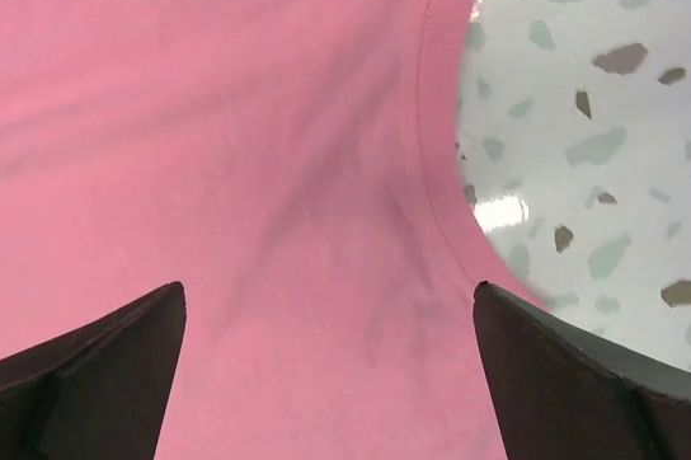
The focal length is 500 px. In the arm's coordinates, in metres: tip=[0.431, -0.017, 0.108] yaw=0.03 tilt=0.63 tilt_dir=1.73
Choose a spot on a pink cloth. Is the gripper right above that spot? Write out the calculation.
Pink cloth: at (205, 104)
Where the gripper would land: (347, 224)
Offset right in the image ≈ -0.064 m
Offset up in the image ≈ 0.055 m
Image right, in the arm's axes = (cos(yaw), sin(yaw)) = (cos(0.03), sin(0.03)) = (1.000, 0.030)
Image up, in the arm's axes = (-sin(yaw), cos(yaw)) = (-0.030, 1.000)
Move = offset right × image right + offset up × image up = -0.064 × (1.000, 0.030) + 0.055 × (-0.030, 1.000) = (-0.066, 0.053) m
Target = tip + move = (0.431, -0.017) + (-0.066, 0.053) = (0.365, 0.036) m
Distance to move = √((-0.066)² + 0.053²) = 0.085 m
Lined up (within 0.02 m)? 0.085 ≥ 0.02, so no
